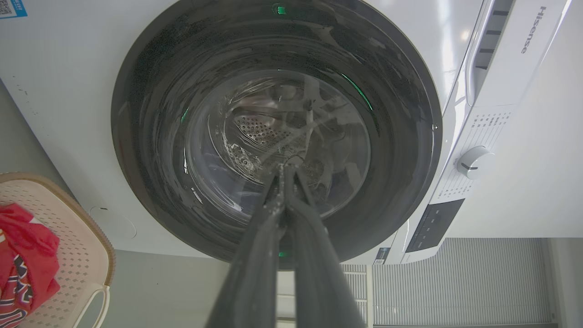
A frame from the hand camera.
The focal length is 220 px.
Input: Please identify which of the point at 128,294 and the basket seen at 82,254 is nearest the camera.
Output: basket seen at 82,254
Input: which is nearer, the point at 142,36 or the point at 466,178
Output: point at 142,36
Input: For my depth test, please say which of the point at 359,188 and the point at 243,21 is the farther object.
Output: point at 359,188
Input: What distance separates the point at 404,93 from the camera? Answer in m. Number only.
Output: 0.298
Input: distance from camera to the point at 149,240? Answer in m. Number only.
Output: 0.534
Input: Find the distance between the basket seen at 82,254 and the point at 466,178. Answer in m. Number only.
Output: 0.768
